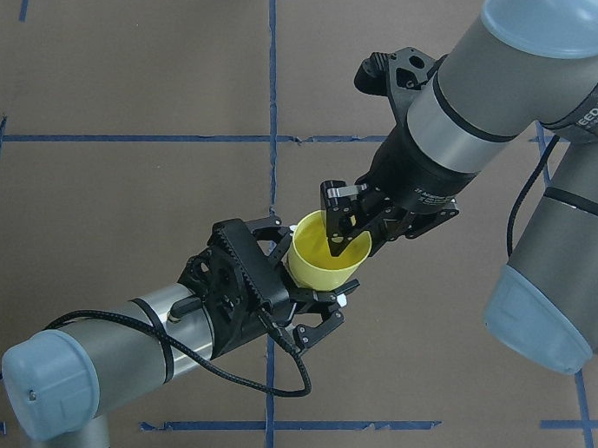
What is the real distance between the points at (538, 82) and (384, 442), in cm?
52.5
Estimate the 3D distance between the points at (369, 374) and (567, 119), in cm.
48.0
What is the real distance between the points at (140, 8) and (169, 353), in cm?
68.1
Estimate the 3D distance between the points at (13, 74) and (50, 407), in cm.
66.4
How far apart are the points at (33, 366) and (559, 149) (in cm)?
77.0
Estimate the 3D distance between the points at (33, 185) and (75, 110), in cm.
13.0
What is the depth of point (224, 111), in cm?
91.0
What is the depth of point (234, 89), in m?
0.929
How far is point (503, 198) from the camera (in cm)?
86.6
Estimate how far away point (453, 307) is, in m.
0.810
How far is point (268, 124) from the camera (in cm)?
90.3
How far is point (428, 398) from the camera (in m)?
0.769
